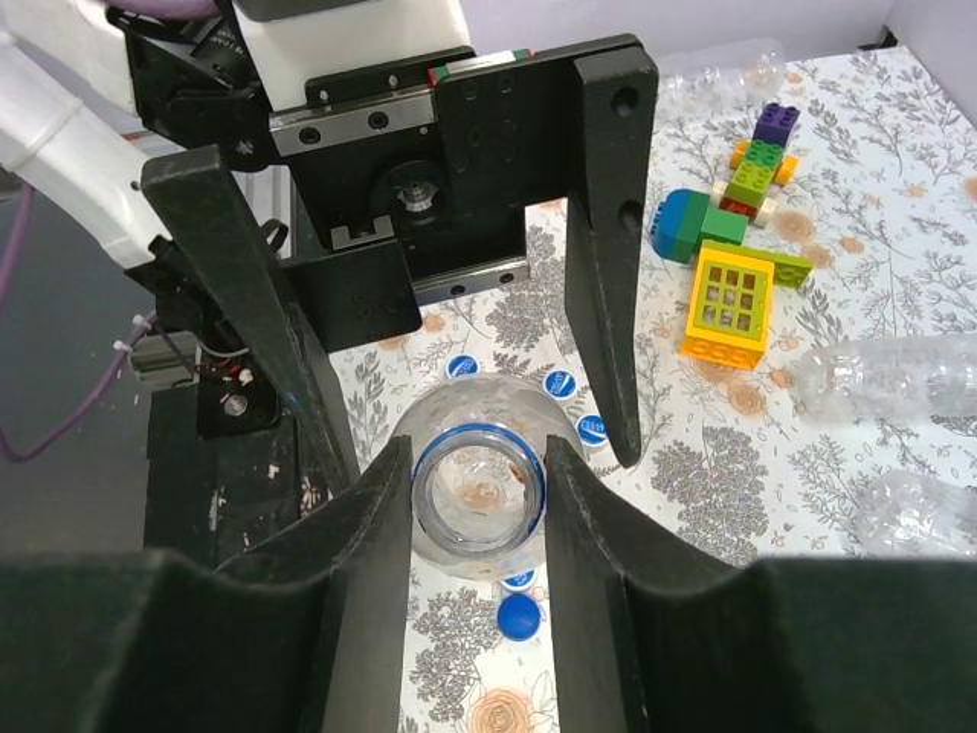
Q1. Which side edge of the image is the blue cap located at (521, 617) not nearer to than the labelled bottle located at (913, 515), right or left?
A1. right

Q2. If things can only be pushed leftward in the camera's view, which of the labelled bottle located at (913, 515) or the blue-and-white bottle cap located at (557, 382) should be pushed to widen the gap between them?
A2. the blue-and-white bottle cap

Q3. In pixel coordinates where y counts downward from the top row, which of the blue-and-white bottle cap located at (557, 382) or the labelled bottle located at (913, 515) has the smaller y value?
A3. the blue-and-white bottle cap

